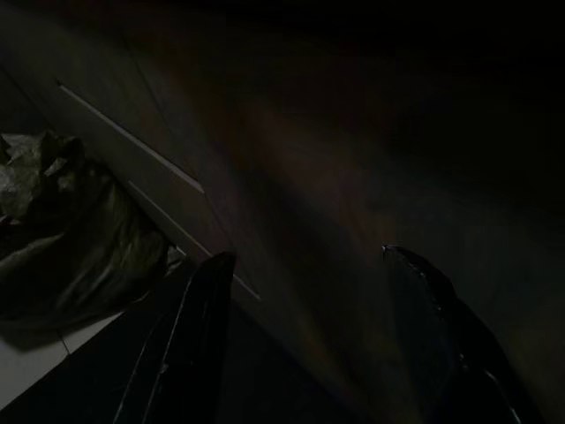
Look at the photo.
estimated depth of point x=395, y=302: 99 millimeters
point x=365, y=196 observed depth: 154 millimeters
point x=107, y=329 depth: 869 millimeters
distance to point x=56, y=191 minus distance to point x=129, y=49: 490 millimeters
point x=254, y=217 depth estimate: 299 millimeters
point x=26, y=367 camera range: 840 millimeters
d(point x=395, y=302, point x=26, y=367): 1038 millimeters
